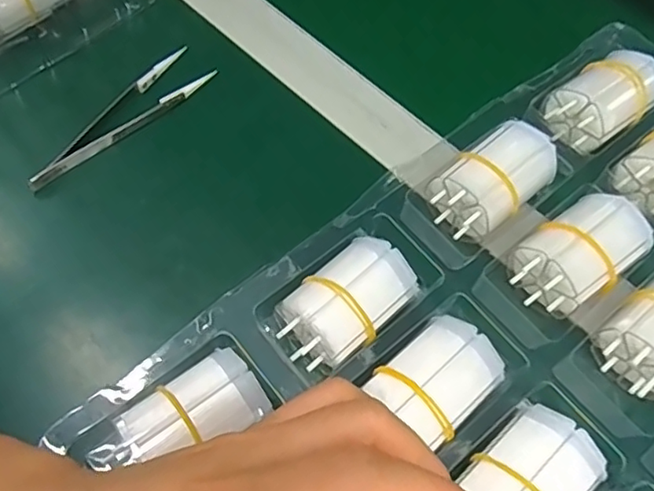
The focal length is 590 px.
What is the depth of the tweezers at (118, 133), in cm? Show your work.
Edges: (30, 188), (217, 71)
Real size parallel to the image plane ≈ 12.6 cm
Size in the image = √((217 - 30)² + (188 - 71)²) = 221 px
Distance = focal length × real size / size in the image = 590 × 12.6 / 221 = 33.6 cm
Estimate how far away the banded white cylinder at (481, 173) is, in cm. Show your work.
Edges: (436, 224), (545, 133)
Real size parallel to the image plane ≈ 7.3 cm
Size in the image = √((545 - 436)² + (224 - 133)²) = 142 px
Distance = focal length × real size / size in the image = 590 × 7.3 / 142 = 30.3 cm
